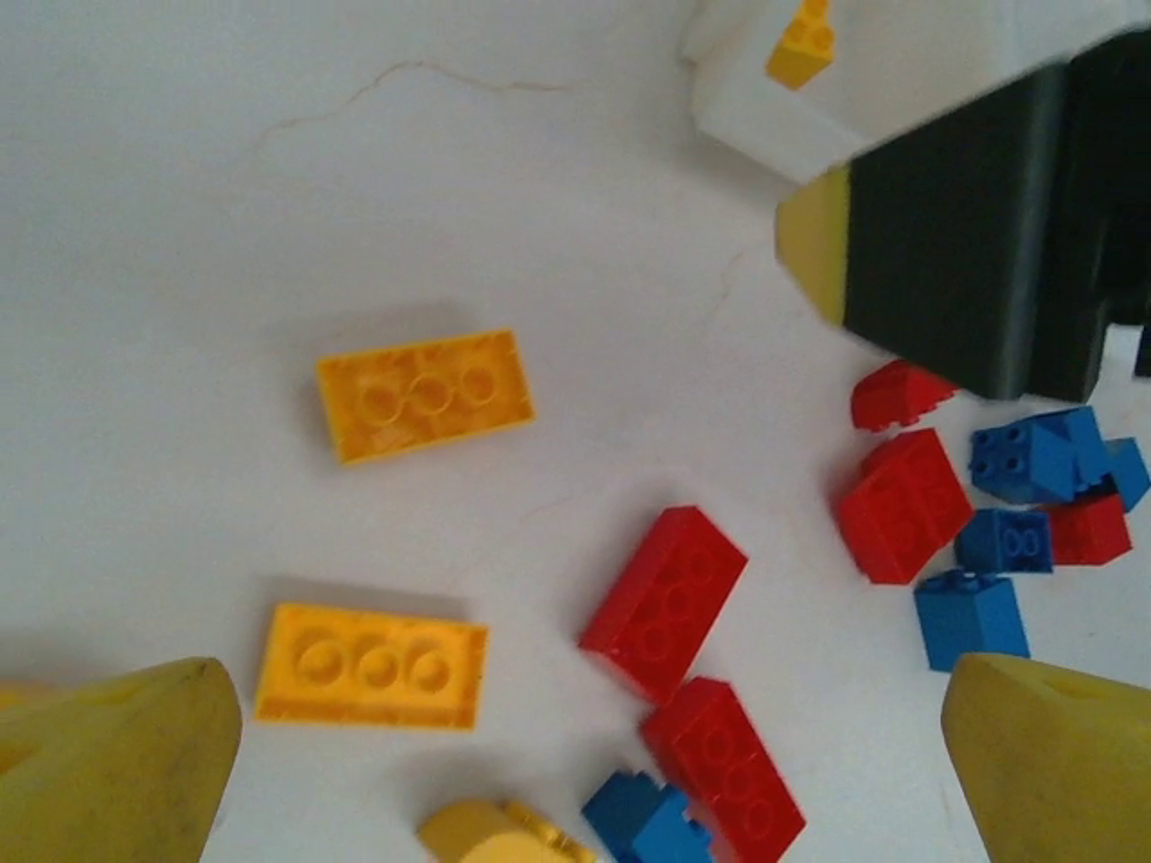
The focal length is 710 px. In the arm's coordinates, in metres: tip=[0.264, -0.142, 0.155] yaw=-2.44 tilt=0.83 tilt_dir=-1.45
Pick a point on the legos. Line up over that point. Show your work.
Legos: at (662, 599)
Where the gripper would land: (355, 637)
Error right in the picture: about 0.101 m
Error up in the picture: about 0.009 m
Picture right, in the arm's axes = (cos(yaw), sin(yaw)) = (cos(-2.44), sin(-2.44)) = (-0.764, -0.645)
Picture up, in the arm's axes = (-sin(yaw), cos(yaw)) = (0.645, -0.764)
Move = error right * picture right + error up * picture up = 0.101 * (-0.764, -0.645) + 0.009 * (0.645, -0.764) = (-0.071, -0.072) m
New position = tip + move = (0.264, -0.142) + (-0.071, -0.072) = (0.193, -0.214) m
Length of the move = sqrt((-0.071)^2 + (-0.072)^2) = 0.101 m
Lined up to begin with (within 0.02 m)? 0.101 >= 0.02, so no
